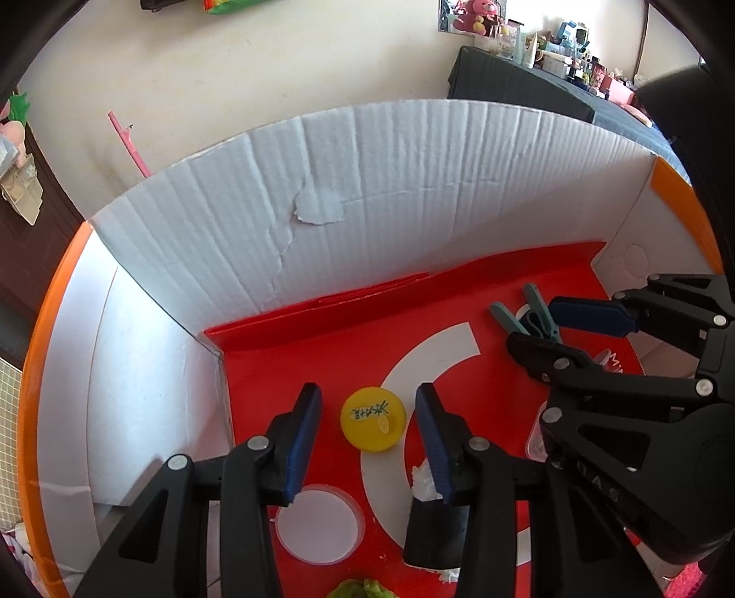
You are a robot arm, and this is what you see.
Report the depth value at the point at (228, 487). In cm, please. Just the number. 5.4
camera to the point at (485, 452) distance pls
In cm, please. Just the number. 6.7
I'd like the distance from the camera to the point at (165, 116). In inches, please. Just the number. 21.3
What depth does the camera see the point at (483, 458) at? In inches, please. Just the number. 2.6
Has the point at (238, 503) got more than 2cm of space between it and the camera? Yep.
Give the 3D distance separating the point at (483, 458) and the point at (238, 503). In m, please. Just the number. 0.063
